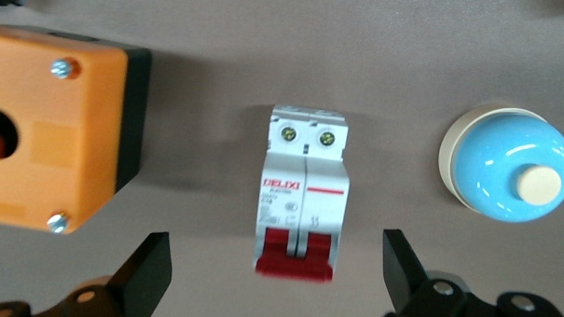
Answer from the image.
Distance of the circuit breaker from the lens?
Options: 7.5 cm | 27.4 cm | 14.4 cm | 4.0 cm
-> 14.4 cm
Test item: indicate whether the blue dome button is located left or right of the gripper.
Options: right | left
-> right
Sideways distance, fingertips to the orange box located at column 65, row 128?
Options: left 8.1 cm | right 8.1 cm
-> left 8.1 cm
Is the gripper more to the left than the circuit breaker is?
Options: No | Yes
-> Yes
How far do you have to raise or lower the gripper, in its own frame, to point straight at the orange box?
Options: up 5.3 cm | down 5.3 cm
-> up 5.3 cm
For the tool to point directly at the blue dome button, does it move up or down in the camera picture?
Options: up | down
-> up
